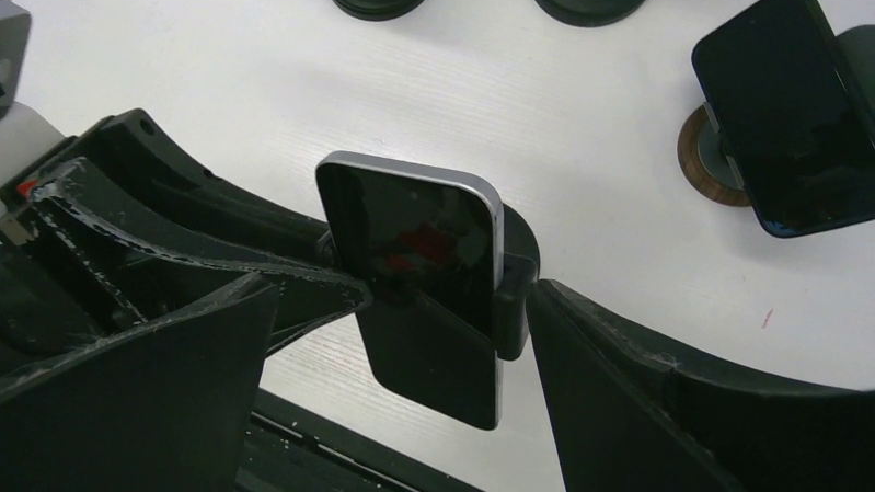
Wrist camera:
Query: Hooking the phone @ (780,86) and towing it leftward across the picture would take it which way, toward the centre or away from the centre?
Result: toward the centre
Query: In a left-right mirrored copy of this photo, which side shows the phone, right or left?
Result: left
